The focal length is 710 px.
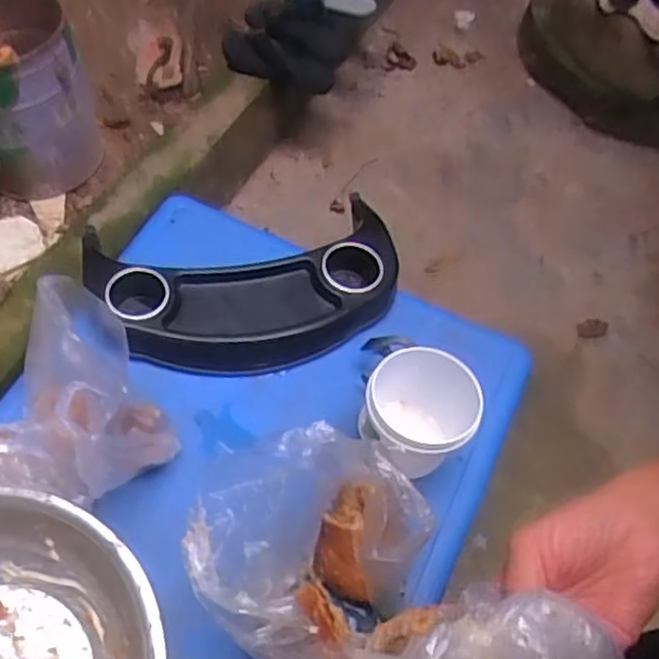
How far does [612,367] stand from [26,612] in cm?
121.6

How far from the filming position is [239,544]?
66.7 centimetres

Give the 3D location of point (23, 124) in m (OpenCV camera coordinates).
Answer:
(-0.559, -0.375, 1.252)

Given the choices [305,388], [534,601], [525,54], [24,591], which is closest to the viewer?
[534,601]

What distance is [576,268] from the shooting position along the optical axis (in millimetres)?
1608

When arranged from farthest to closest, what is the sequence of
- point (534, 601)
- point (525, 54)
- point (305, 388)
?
point (525, 54), point (305, 388), point (534, 601)

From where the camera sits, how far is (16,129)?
4.134 feet

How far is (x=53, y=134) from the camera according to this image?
1304 millimetres

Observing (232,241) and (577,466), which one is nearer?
(232,241)

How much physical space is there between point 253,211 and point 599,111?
78.6 centimetres

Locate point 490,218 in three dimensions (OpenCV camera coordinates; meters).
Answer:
(0.353, -0.247, 1.676)

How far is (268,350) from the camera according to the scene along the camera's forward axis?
0.907 metres

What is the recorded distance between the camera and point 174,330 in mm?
877

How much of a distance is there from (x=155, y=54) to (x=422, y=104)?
1.903ft

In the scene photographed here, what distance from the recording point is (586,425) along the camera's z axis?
1.442 meters

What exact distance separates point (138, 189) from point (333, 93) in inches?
18.96

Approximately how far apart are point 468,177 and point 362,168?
0.778ft

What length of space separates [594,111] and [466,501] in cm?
112.4

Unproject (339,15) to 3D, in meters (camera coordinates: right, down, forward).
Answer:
(0.013, -0.673, 1.581)

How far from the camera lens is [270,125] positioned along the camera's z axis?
1504 millimetres

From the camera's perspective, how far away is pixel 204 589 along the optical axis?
614 mm

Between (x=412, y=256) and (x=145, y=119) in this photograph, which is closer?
(x=145, y=119)

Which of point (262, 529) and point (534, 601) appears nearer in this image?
point (534, 601)
